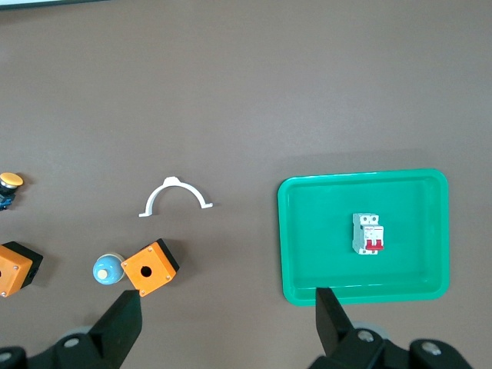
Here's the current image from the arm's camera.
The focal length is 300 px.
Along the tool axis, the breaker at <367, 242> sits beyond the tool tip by 0.371 m.
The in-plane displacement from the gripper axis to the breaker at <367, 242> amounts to 0.235 m to the right and 0.089 m down.
